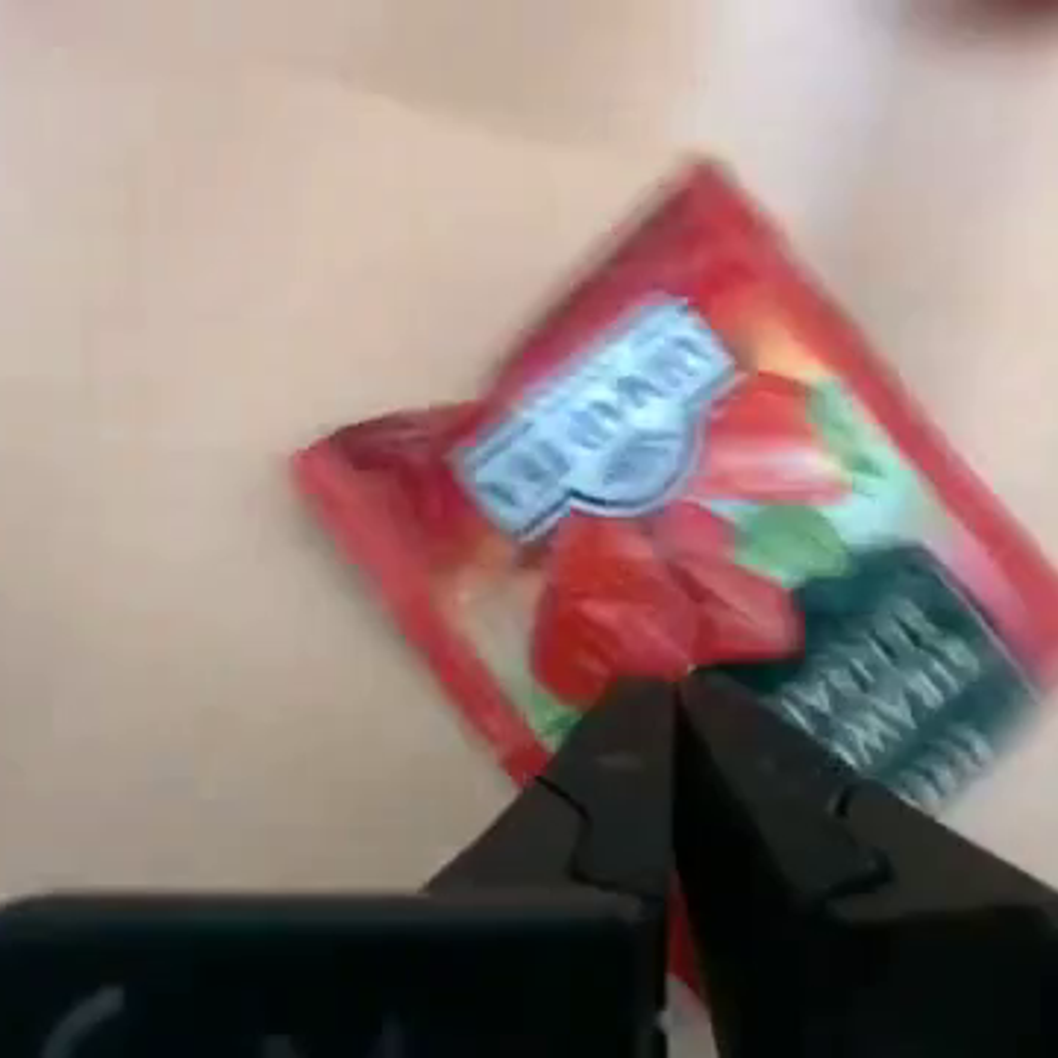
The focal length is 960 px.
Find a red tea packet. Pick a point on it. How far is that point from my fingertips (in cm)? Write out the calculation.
Where the fingertips would meet: at (671, 690), depth ≈ 10.9 cm
Red tea packet: at (703, 527), depth ≈ 11.0 cm
Forward = object depth - fingertip depth = 11.0 - 10.9 = 0.1 cm
Right of the fingertips ≈ 0.4 cm
Down from the fingertips ≈ -1.9 cm
Distance = √(forward² + right² + down²) = √(0.1² + 0.4² + (-1.9)²) = 1.9 cm
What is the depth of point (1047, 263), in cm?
12.6
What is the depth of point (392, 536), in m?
0.11
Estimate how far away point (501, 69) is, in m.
0.13
